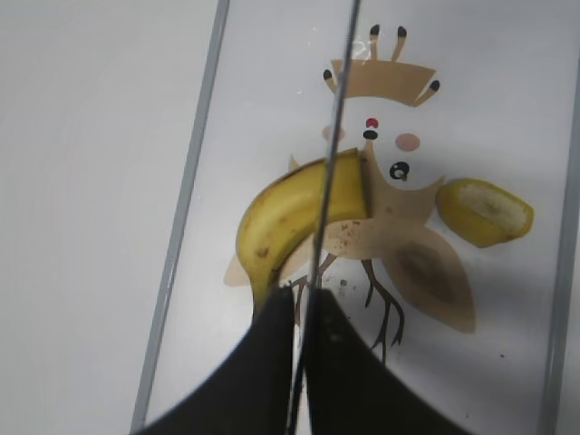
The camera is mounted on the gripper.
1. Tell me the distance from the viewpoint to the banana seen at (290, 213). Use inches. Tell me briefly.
Along the camera's viewing axis, the banana seen at (290, 213) is 9.2in out.
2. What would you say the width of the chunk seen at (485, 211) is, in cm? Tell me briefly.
The width across the chunk seen at (485, 211) works out to 3.3cm.
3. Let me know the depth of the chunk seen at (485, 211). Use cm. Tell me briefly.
The chunk seen at (485, 211) sits 22.5cm from the camera.
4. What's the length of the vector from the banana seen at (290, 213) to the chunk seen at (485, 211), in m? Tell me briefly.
The banana seen at (290, 213) and the chunk seen at (485, 211) sit about 0.098m from each other.
